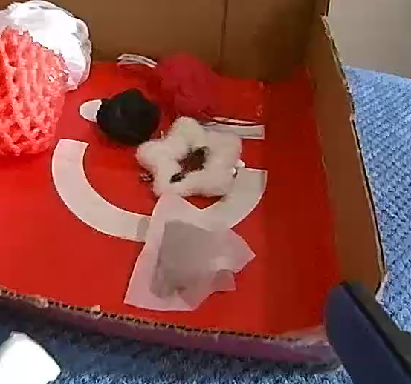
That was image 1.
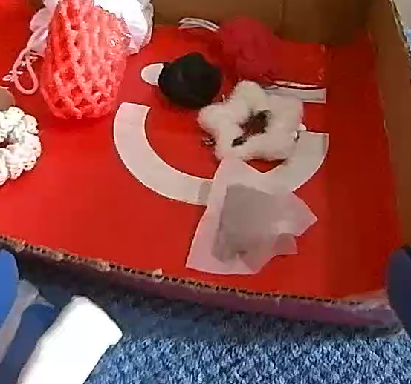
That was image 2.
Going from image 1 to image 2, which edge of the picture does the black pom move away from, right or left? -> left
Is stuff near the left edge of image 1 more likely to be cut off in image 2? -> no
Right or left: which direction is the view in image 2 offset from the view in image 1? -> left
